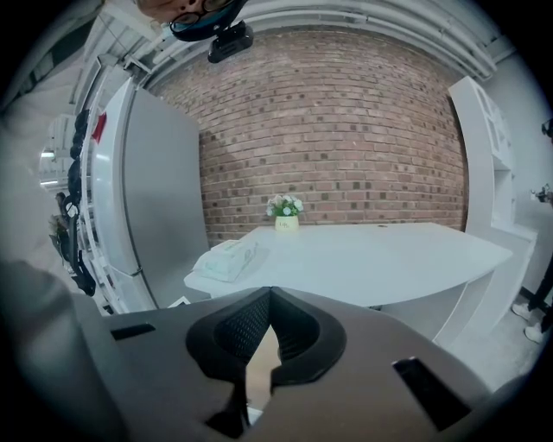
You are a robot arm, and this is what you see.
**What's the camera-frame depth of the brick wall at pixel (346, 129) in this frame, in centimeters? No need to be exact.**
61 cm

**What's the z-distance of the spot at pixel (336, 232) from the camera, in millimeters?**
587 mm

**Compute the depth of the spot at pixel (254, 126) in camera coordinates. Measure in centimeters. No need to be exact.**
70 cm

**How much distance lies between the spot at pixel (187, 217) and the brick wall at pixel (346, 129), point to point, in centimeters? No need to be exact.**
106 cm

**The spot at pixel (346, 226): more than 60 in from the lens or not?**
no

